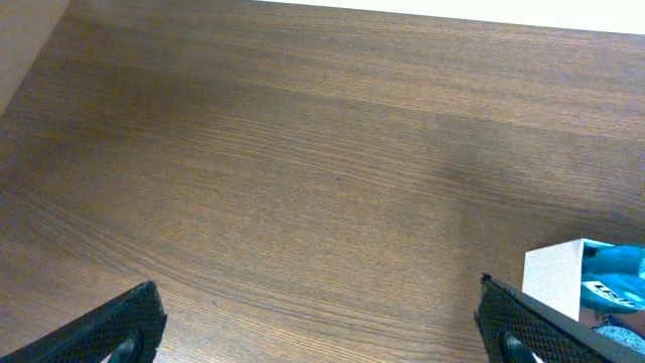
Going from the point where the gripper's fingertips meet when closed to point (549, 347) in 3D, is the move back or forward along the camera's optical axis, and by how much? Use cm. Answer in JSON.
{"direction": "back", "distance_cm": 2.9}

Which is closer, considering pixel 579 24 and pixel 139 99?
pixel 579 24

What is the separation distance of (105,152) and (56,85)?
6.49 inches

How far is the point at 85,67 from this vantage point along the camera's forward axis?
1.651ft

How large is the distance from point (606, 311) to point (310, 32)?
0.459m

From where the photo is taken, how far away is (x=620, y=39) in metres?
0.395

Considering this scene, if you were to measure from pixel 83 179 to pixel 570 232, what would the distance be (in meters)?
0.589

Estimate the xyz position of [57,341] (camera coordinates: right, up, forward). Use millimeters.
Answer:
(-51, -30, 62)

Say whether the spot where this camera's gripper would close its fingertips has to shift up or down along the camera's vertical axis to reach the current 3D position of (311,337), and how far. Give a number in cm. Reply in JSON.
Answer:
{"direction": "down", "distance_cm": 12.5}

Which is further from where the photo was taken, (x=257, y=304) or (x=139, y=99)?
(x=139, y=99)

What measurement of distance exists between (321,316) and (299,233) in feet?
0.298

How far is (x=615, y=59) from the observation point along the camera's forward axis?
1.272 ft

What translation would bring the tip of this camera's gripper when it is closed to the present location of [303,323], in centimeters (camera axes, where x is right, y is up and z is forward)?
(-1.9, -11.3, 24.5)

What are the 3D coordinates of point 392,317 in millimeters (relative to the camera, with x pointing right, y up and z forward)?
(70, -137, 331)

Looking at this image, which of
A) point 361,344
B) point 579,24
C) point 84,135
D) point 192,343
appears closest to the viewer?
point 361,344

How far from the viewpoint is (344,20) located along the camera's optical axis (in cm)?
46.3

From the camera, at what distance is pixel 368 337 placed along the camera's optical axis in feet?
1.075

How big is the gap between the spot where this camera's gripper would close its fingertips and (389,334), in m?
0.268

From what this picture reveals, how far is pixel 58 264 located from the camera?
1.309 feet

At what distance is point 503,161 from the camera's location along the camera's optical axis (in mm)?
367

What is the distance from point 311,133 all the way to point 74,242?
328 mm

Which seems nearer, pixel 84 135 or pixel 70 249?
pixel 70 249

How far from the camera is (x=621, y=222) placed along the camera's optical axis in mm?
330

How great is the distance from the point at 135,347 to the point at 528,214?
1.226ft

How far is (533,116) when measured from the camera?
1.244 ft

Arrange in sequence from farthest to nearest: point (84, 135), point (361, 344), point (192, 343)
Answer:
point (84, 135) → point (192, 343) → point (361, 344)

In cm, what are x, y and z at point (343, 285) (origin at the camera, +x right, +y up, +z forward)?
(2.1, -11.0, 34.7)
